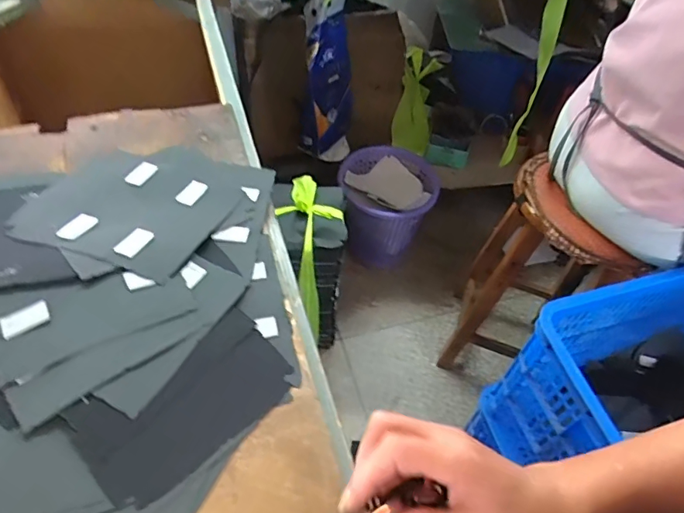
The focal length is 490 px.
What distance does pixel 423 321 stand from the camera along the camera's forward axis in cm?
139.6

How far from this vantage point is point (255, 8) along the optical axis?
180.4 cm

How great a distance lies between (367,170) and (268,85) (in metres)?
0.475

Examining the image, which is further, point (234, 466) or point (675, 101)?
point (675, 101)

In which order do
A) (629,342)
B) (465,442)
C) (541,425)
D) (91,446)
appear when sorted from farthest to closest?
(629,342) > (541,425) > (91,446) > (465,442)

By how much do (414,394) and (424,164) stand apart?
67.6cm

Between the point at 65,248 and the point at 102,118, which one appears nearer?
the point at 65,248

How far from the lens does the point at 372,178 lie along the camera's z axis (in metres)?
1.427

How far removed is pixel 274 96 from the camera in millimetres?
1681

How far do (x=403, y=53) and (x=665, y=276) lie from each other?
1280 mm

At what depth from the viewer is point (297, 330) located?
0.485 meters

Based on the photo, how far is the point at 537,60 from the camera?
1.360 metres

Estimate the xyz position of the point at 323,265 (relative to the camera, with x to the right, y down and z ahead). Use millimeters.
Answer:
(-40, 19, 1071)

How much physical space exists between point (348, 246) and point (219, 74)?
2.437 ft

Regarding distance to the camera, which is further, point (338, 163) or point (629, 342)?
point (338, 163)

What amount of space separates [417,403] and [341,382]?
209 mm

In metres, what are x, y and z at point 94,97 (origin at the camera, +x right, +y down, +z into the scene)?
(-0.603, -0.389, 1.221)

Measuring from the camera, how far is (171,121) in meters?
0.700

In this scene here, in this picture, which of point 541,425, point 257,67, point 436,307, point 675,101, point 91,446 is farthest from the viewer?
point 257,67

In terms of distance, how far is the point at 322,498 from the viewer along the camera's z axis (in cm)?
38.9

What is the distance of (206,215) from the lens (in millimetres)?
563

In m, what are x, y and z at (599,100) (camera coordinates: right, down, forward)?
(0.408, -0.247, 0.757)

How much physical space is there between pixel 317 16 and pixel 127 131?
0.813 metres
